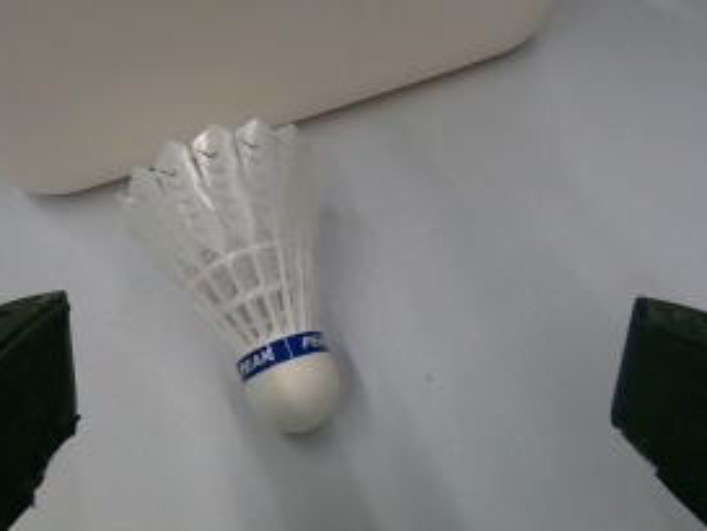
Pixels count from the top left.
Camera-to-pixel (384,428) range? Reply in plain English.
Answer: I'd estimate 162 mm.
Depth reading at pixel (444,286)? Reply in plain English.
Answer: Somewhere near 189 mm.
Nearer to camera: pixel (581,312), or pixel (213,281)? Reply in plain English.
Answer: Closer: pixel (213,281)
